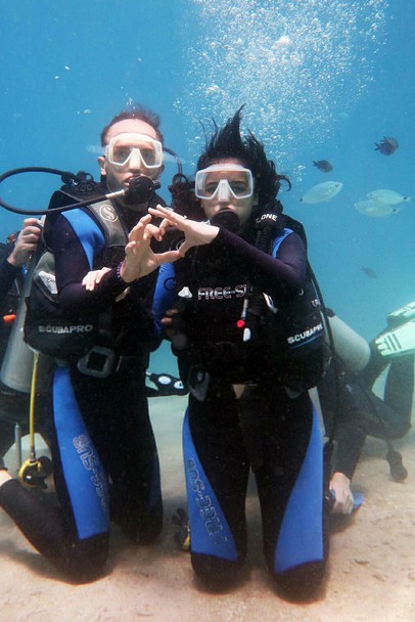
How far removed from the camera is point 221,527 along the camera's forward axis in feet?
9.75

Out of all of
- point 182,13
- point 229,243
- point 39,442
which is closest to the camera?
point 229,243

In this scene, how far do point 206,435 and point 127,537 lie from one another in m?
1.17

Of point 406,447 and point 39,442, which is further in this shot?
point 39,442

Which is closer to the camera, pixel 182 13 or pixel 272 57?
pixel 272 57

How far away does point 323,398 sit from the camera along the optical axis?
192 inches

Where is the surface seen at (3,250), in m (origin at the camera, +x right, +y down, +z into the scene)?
(-2.12, -0.64, 4.32)

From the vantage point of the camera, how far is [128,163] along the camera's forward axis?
3411mm

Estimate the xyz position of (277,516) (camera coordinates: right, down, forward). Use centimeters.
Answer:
(46, 136, 300)

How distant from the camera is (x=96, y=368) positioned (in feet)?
10.5

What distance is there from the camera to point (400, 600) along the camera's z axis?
261 centimetres

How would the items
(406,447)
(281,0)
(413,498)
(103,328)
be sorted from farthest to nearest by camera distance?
(281,0) → (406,447) → (413,498) → (103,328)

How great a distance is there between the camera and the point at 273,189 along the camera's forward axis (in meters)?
3.47

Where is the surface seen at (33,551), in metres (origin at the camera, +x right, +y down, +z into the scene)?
(-1.35, 1.85, 3.39)

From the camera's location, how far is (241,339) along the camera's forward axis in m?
2.98

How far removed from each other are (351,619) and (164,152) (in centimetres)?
354

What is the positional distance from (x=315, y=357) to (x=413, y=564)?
1410 millimetres

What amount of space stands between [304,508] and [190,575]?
35.0 inches

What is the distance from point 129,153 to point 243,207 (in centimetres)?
110

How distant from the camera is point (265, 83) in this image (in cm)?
3690

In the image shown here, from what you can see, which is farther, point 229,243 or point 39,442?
point 39,442

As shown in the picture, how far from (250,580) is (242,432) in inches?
36.9

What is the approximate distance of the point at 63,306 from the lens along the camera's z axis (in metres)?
2.87
